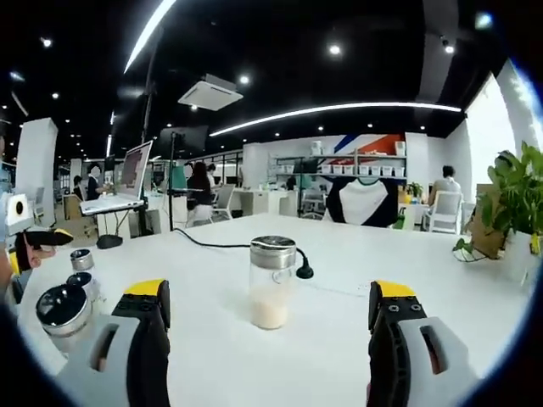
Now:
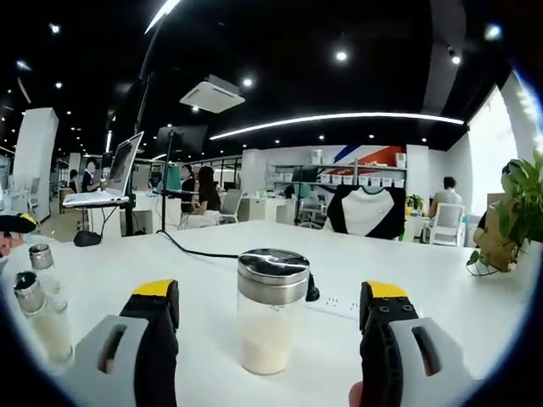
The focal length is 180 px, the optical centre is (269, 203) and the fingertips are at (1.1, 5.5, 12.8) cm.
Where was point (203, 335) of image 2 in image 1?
[222, 306]
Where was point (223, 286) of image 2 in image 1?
[236, 270]
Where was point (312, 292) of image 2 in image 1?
[307, 271]
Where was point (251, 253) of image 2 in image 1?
[258, 239]
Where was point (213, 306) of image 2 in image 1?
[228, 286]
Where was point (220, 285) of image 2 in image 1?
[233, 270]
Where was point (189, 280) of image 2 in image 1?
[206, 268]
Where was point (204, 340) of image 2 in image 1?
[224, 310]
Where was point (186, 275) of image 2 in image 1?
[202, 264]
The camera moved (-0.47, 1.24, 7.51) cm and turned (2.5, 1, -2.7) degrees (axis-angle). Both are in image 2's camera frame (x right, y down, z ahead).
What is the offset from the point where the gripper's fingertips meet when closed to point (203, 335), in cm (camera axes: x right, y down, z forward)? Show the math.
Match in image 1: (222, 306)
Lens distortion: too large to triangulate
Depth ≈ 15.8 cm
Right of the camera ≈ -7.8 cm
Down from the camera ≈ 15.6 cm
From the fingertips = (right, down, depth) − fingertips = (-7.8, 15.6, 15.8) − (1.1, 5.5, 12.8) = (-8.9, 10.1, 3.0) cm
Between the fingers? no
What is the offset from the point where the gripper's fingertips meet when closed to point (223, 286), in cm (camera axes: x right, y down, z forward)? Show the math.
Match in image 1: (236, 270)
Lens distortion: small
With the camera's turn undone = (236, 270) rotated by (-2.5, -1, 2.7) degrees = (229, 278)
Parallax in y = 278 − 286 = -8 px, too small to triangulate
Depth ≈ 28.8 cm
Right of the camera ≈ -8.2 cm
Down from the camera ≈ 14.8 cm
From the fingertips = (right, down, depth) − fingertips = (-8.2, 14.8, 28.8) − (1.1, 5.5, 12.8) = (-9.3, 9.3, 16.0) cm
Between the fingers? no
